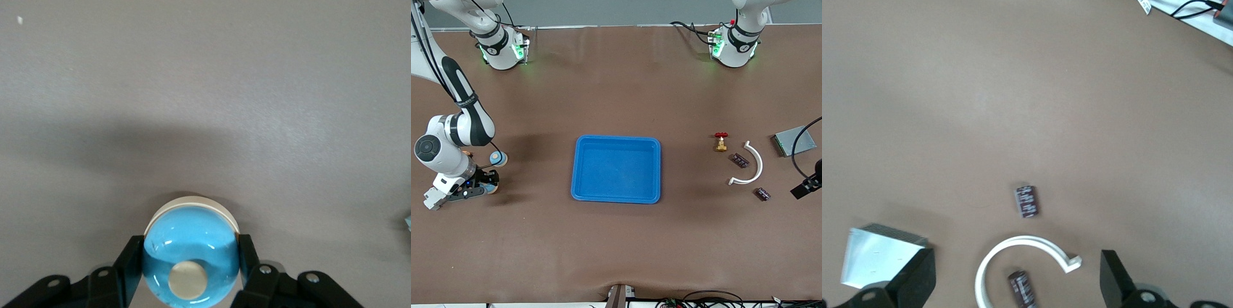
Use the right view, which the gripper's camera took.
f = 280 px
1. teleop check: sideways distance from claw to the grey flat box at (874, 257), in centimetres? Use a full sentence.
To line the gripper up with the grey flat box at (874, 257), it needs to move 25.5 cm to the left.
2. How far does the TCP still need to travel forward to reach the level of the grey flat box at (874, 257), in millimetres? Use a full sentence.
Measured along the approach axis, the fingertips are short of the grey flat box at (874, 257) by 284 mm.
